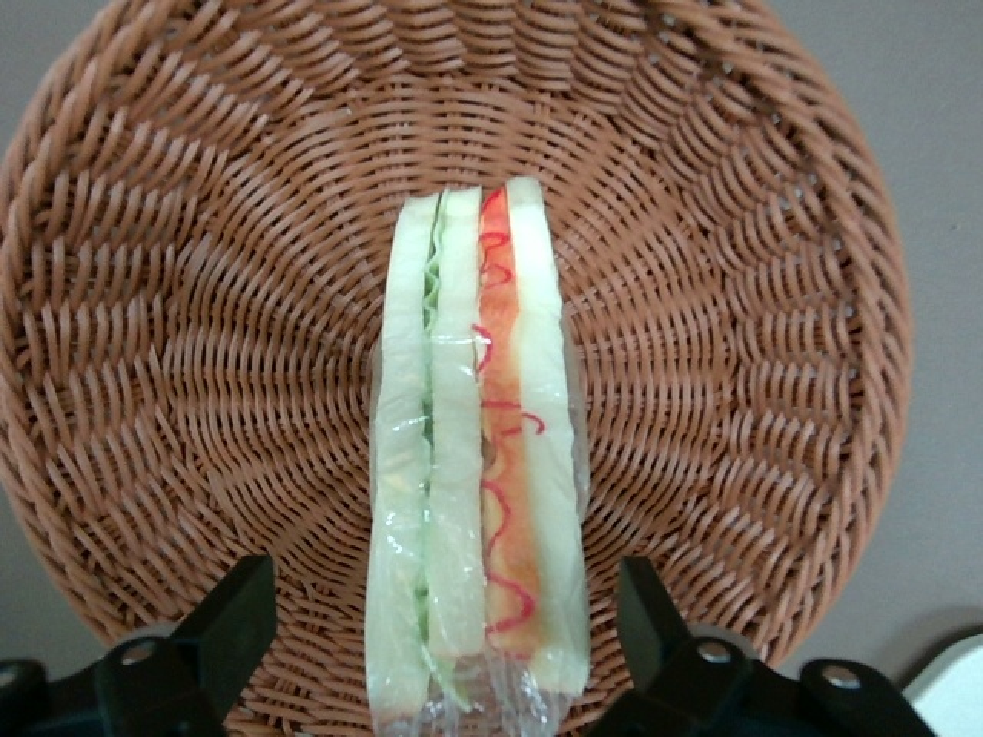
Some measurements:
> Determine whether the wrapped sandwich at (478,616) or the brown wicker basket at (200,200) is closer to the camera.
wrapped sandwich
